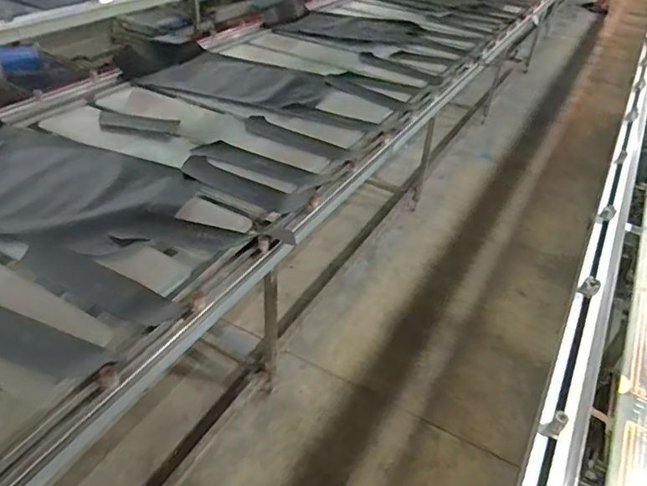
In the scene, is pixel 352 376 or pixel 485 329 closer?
pixel 352 376

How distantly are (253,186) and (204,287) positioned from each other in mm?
464

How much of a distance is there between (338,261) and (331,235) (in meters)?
0.21

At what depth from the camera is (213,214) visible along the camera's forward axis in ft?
4.21

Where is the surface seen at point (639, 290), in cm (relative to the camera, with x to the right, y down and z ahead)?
(72.2, 10.8, 117.2)

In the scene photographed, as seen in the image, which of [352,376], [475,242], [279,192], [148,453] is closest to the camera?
[279,192]

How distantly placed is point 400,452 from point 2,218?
1.28 metres

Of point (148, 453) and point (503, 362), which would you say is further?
point (503, 362)

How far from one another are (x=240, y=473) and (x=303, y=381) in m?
0.37

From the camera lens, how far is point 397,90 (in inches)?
81.52

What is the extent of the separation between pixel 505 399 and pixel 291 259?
3.417ft

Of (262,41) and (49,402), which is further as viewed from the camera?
(262,41)

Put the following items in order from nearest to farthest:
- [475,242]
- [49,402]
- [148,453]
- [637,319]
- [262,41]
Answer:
[49,402] → [637,319] → [148,453] → [475,242] → [262,41]

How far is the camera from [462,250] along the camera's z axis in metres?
2.38

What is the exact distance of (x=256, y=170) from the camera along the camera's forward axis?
1496mm

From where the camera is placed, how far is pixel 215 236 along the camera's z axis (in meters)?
1.26

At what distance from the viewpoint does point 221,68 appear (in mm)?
2131

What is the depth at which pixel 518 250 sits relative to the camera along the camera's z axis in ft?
8.90

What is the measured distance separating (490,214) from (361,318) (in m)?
0.92

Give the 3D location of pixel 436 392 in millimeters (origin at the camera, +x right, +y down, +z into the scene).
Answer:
(391, 517, 1774)

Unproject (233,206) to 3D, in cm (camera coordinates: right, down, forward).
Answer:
(-24.4, -9.9, 139.9)

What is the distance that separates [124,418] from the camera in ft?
5.32

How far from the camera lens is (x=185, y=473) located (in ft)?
4.62
